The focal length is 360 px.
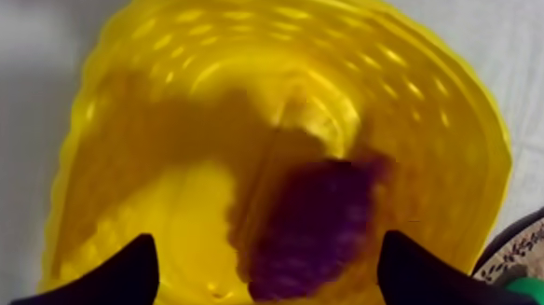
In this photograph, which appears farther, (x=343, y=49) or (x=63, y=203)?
(x=343, y=49)

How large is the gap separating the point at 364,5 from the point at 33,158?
0.25 metres

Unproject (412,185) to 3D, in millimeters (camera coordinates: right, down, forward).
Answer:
(83, 19, 201)

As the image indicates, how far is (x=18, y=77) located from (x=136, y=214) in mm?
142

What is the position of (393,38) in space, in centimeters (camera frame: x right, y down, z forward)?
(5.3, -5.0, 14.6)

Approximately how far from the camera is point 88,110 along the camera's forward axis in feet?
0.41

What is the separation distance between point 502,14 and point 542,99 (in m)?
0.09

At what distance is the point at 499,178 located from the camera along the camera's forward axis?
0.479 ft

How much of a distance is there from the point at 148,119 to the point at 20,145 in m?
0.12

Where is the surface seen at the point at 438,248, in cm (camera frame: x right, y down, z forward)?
(8.8, 5.0, 17.1)

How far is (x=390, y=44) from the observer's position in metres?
0.15

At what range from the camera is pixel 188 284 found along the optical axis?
0.25 m

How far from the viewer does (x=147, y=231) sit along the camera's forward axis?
0.24 metres

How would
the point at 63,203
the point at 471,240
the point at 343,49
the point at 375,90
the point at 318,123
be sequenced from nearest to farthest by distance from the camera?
1. the point at 63,203
2. the point at 471,240
3. the point at 343,49
4. the point at 375,90
5. the point at 318,123

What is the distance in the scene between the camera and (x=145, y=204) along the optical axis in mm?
230

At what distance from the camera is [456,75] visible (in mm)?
140

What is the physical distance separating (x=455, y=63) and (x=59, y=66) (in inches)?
9.70

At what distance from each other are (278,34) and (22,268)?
11.01 inches

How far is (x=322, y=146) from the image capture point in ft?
0.81

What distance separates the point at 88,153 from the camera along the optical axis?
0.14m

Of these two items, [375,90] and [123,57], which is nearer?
[123,57]

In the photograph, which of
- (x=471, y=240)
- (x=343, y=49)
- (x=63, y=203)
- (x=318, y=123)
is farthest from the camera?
(x=318, y=123)

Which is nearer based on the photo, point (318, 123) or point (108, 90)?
point (108, 90)
